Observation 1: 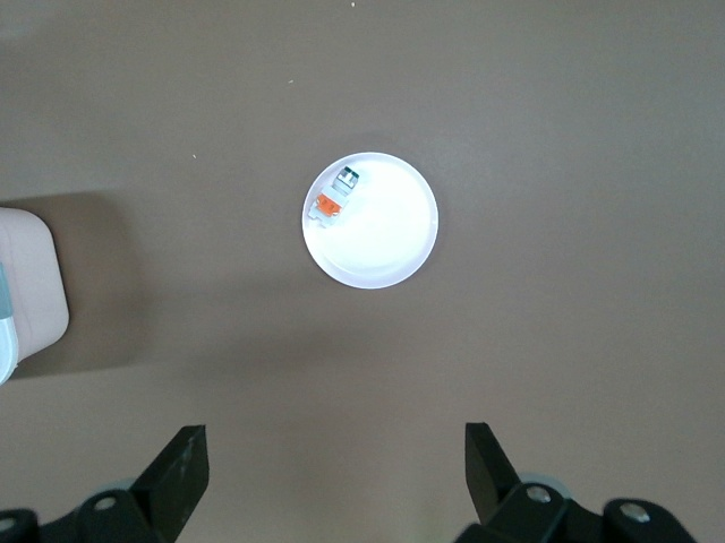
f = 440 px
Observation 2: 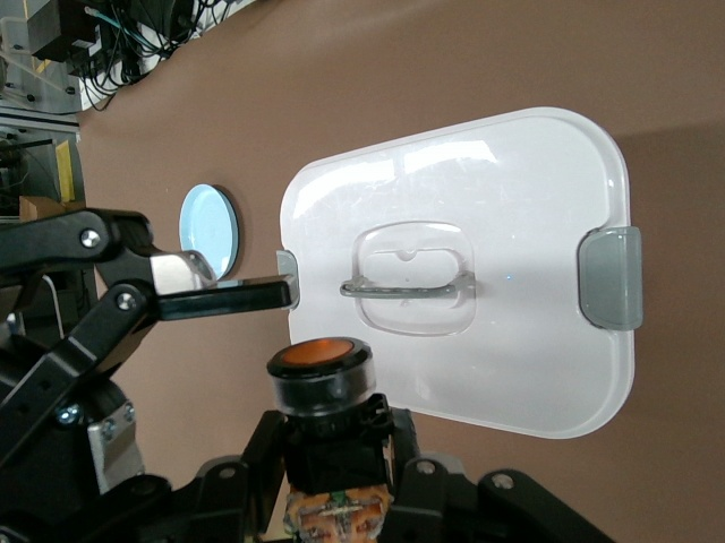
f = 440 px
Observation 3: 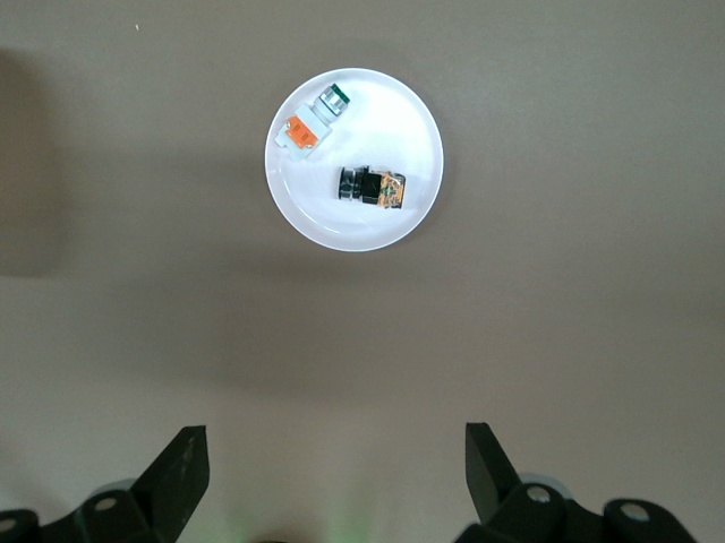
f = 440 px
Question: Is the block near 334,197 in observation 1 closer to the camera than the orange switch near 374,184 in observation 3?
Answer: no

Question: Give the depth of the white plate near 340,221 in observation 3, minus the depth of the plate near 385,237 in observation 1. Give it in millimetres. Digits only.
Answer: -128

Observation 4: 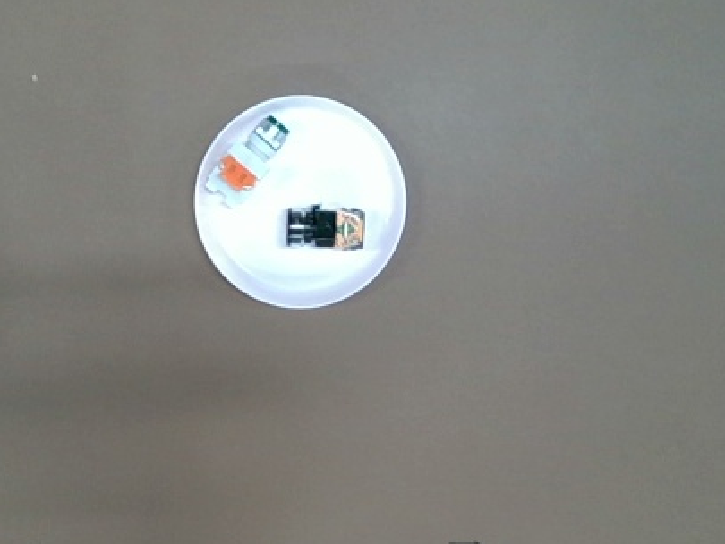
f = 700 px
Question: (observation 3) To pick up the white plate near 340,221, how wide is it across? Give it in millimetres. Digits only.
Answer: 185

